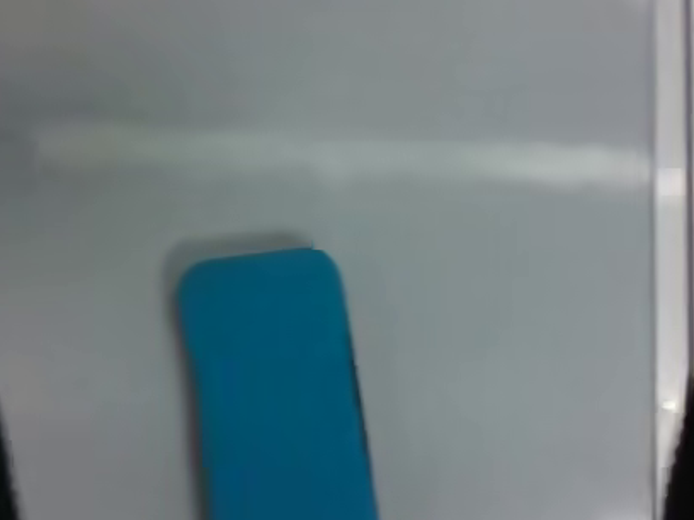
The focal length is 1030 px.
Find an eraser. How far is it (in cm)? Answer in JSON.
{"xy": [278, 435], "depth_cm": 31.1}
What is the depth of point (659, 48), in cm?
34.2
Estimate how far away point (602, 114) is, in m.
0.34
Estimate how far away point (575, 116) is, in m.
0.34
